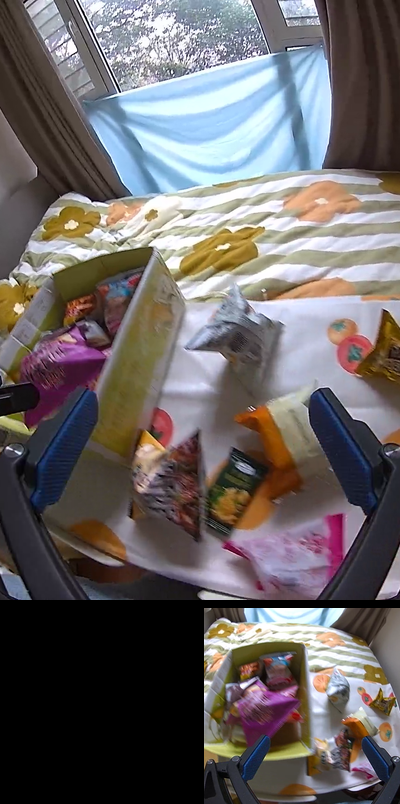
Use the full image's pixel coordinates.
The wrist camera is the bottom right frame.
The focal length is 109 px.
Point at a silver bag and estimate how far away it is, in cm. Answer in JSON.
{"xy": [337, 689], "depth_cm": 29.8}
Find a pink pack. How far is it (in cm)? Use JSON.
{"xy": [362, 770], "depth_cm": 26.0}
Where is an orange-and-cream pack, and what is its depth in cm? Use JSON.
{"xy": [358, 724], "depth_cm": 29.9}
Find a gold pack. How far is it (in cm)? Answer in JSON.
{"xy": [383, 701], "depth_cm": 36.7}
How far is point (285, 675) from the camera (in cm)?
29.8
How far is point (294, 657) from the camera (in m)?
0.305
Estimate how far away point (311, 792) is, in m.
0.221
